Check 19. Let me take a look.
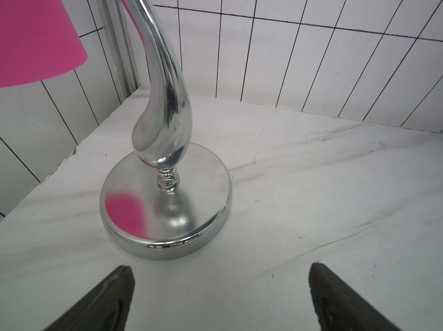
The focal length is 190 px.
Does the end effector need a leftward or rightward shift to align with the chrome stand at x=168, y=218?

left

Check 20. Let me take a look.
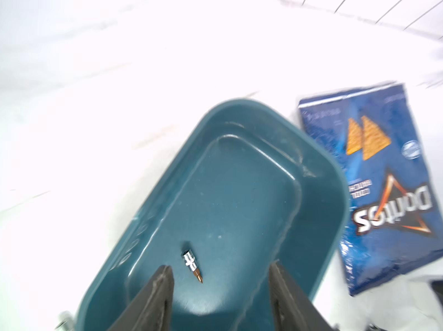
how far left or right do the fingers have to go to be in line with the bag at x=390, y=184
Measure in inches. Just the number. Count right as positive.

9.0

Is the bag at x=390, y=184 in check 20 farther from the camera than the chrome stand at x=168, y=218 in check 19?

Yes.

